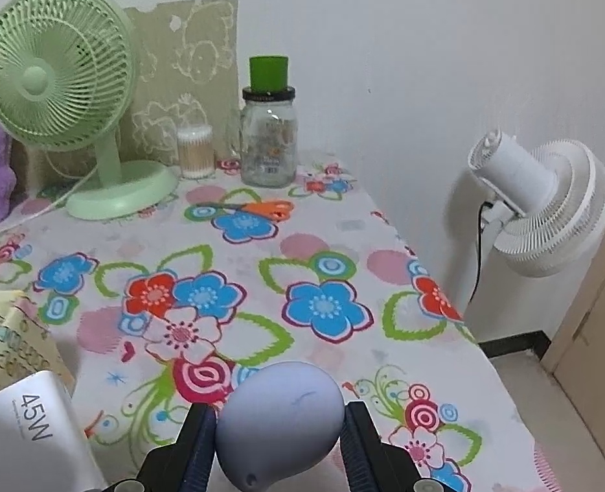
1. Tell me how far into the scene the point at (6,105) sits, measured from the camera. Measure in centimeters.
Around 36.0 centimeters.
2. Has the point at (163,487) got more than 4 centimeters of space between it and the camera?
Yes.
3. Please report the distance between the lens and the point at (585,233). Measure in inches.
Around 21.3 inches.
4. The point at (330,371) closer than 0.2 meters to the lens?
No.
